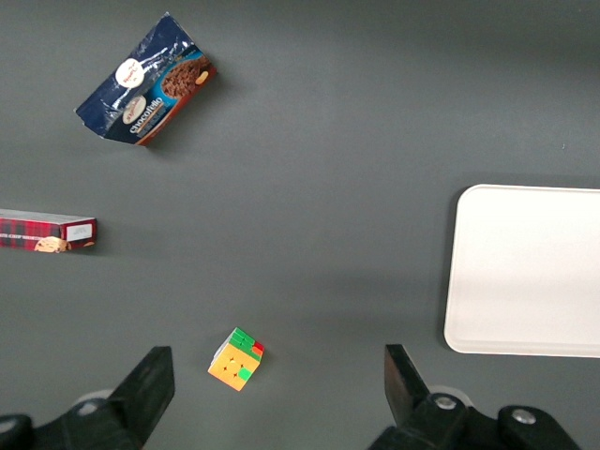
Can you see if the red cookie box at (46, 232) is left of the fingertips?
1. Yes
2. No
1
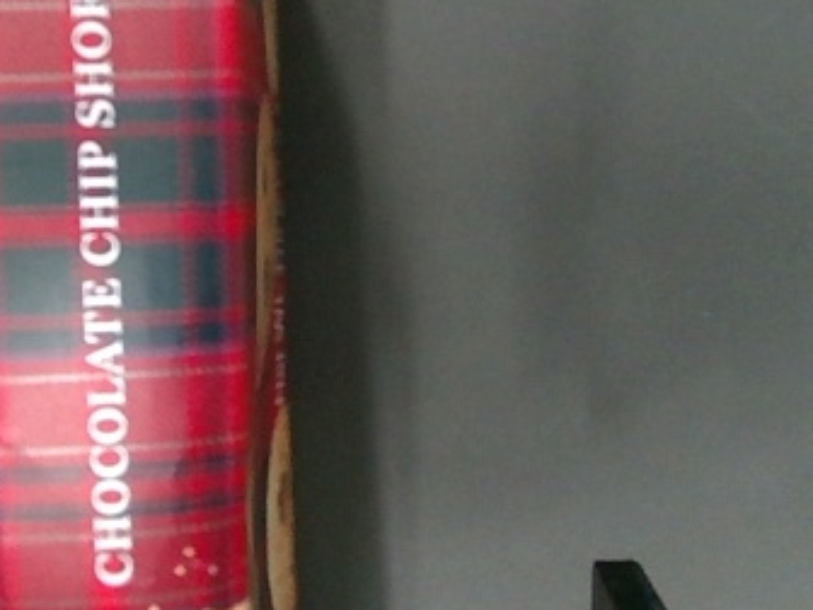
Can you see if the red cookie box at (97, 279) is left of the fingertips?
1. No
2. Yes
2
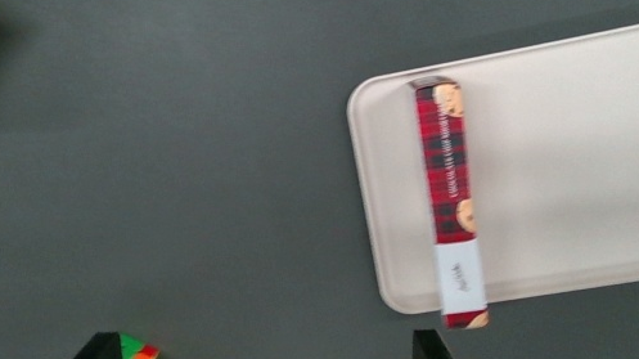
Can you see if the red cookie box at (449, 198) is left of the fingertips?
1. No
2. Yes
1
